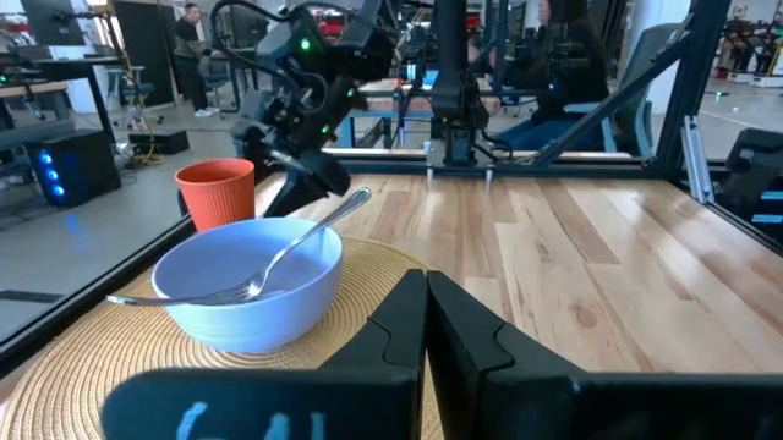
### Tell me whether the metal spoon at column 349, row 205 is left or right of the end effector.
left

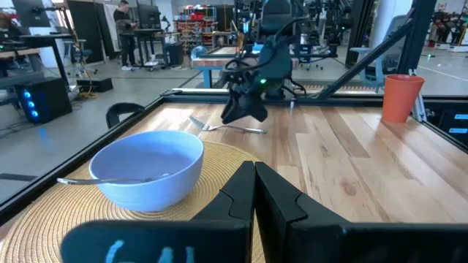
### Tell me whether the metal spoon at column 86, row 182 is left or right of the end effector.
left

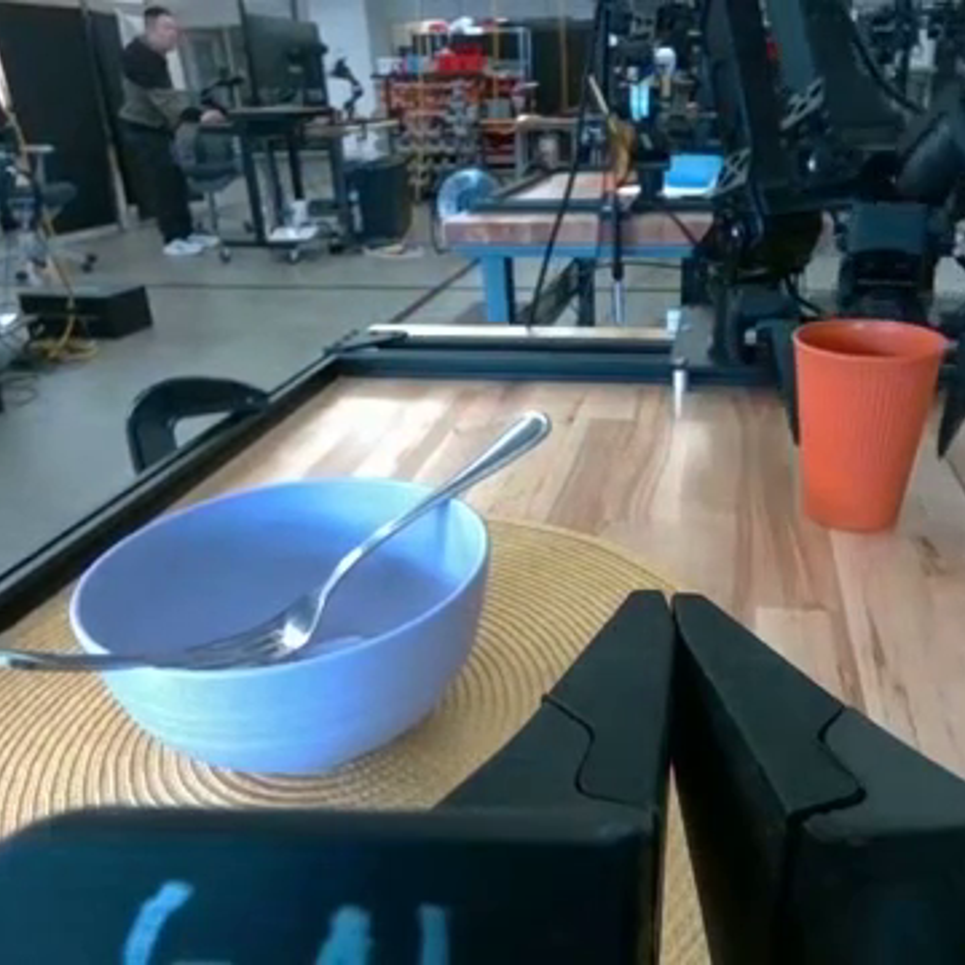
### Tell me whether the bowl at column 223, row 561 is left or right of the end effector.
left

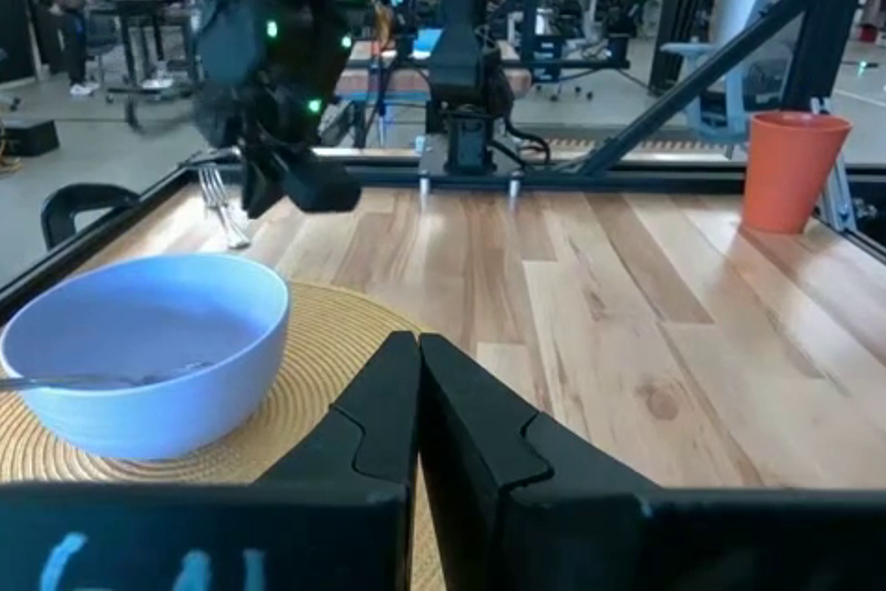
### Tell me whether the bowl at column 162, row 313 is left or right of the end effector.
left

